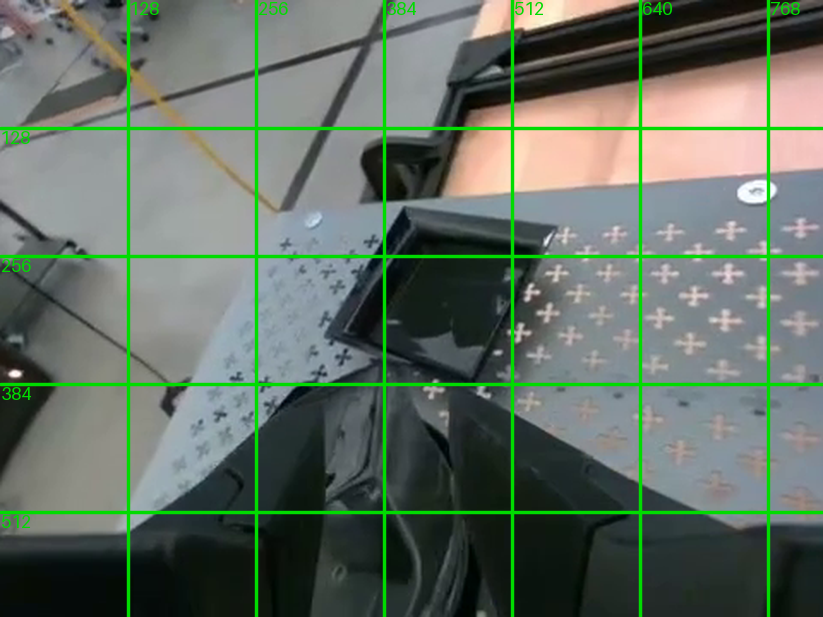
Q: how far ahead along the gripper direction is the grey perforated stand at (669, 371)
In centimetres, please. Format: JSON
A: {"result_cm": 4.3}
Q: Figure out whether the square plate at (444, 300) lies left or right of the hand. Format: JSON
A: {"result": "right"}
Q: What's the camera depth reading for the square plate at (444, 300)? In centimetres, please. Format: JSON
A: {"result_cm": 20.1}
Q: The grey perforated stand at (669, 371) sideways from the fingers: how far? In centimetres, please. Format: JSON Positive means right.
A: {"right_cm": 8.5}
